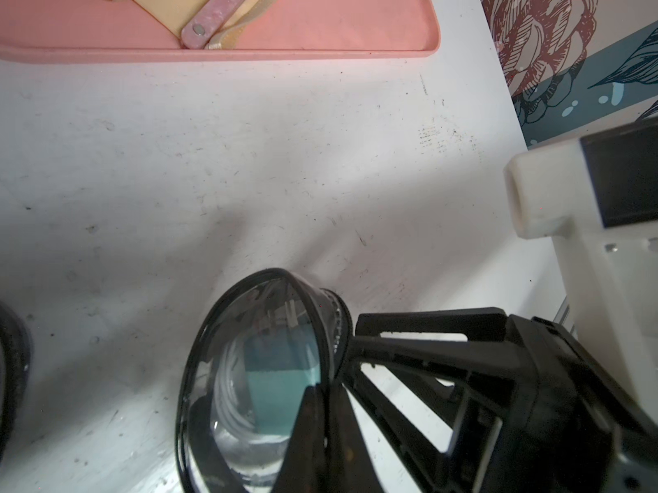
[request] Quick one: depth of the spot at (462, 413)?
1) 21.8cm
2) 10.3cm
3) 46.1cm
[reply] 2) 10.3cm
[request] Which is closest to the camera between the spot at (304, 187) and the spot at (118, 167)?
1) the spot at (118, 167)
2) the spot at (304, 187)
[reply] 1) the spot at (118, 167)
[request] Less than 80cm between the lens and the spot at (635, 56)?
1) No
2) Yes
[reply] 2) Yes
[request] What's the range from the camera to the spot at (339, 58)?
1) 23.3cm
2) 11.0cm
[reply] 1) 23.3cm
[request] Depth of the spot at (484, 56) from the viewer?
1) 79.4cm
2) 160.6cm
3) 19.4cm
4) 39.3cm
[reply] 4) 39.3cm
